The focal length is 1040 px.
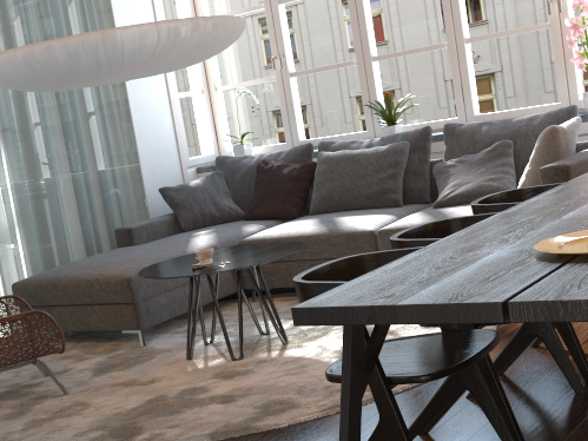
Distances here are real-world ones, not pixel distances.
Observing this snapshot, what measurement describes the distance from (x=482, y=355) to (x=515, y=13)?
6112 centimetres

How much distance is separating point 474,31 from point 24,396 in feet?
199

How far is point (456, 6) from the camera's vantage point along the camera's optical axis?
6.97m

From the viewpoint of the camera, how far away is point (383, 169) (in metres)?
6.54

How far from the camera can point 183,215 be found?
7.05m

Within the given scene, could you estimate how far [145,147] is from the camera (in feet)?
24.5

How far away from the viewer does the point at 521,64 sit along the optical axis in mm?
61704

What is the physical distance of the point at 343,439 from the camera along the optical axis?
2.62 m

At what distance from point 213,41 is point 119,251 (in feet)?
5.80

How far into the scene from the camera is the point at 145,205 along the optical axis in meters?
7.44

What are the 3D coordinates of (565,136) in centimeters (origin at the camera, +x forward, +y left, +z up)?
(552, -139, 43)

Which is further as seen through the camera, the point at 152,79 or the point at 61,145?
the point at 152,79

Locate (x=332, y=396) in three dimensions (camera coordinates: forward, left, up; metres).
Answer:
(4.11, -0.15, -0.70)

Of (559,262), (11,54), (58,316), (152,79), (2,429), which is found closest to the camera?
(559,262)

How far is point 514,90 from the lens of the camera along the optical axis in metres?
62.1

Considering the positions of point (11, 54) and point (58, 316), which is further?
point (58, 316)

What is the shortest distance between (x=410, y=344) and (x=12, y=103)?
4.07 m

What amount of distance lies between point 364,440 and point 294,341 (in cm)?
162

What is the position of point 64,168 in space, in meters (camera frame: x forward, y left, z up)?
(6.79, 1.51, 0.35)

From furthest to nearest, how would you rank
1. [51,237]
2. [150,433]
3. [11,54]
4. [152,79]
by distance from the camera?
1. [152,79]
2. [51,237]
3. [11,54]
4. [150,433]

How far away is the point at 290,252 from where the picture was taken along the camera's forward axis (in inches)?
196

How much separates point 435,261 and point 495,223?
0.60 meters

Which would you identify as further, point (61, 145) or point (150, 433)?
point (61, 145)
